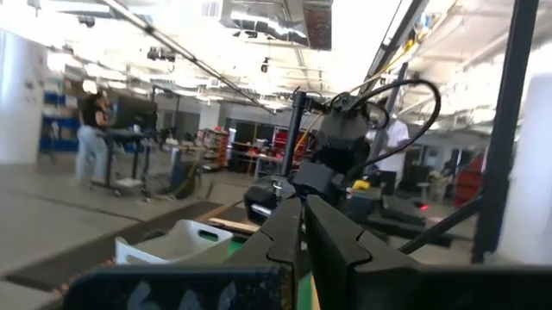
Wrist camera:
Camera-to-point at (153, 93) range in meters?
Around 4.63 m.

Please report the distance between the lens and the point at (7, 111). Report lengths in meters.
Around 3.75 m.

Estimate the distance that separates the point at (153, 93) and the point at (113, 232). Report lengths in meters.
Around 2.95 m.

Is the point at (113, 232) more in the foreground than the point at (463, 261)? Answer yes or no.
No.

Can you see whether the point at (86, 226) or the point at (476, 202) is farther from the camera?
The point at (86, 226).

